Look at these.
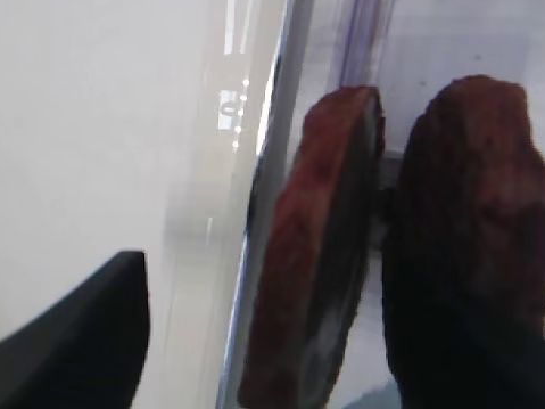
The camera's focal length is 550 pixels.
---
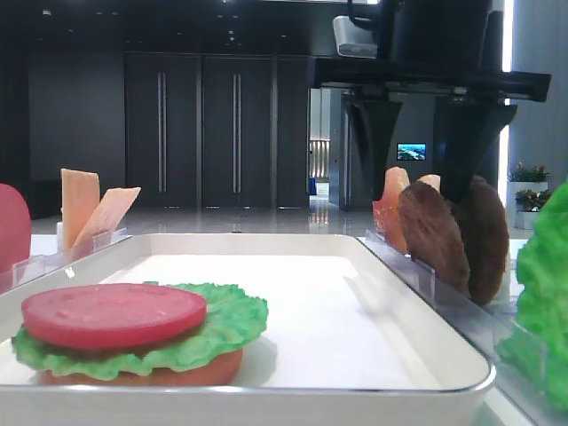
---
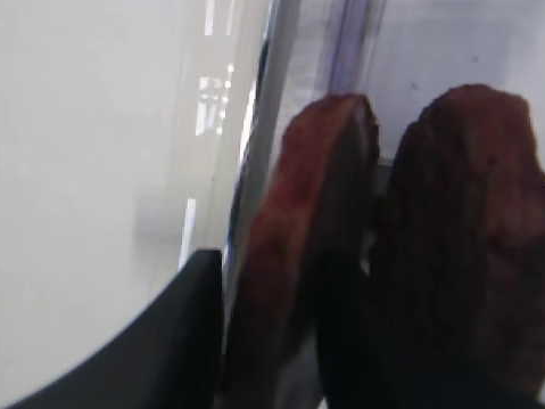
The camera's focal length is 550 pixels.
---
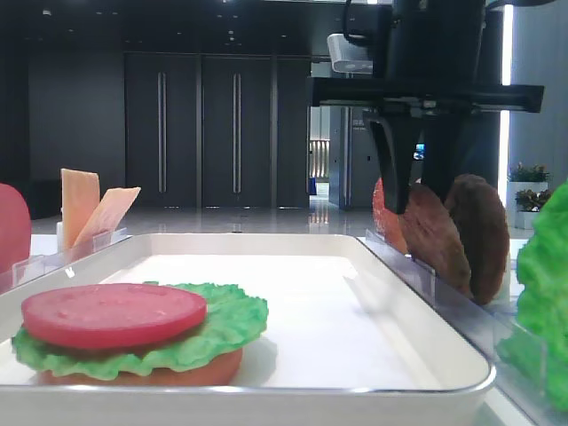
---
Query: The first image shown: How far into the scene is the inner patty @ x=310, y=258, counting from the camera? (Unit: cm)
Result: approximately 11.4 cm
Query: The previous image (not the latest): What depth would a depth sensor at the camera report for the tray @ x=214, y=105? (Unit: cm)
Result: approximately 18.1 cm
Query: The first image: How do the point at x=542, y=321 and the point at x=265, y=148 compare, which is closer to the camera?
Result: the point at x=542, y=321
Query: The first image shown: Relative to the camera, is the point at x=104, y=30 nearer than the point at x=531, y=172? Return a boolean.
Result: false
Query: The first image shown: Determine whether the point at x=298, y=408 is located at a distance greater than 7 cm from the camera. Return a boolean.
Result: true
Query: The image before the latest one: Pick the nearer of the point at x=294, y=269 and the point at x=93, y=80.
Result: the point at x=294, y=269
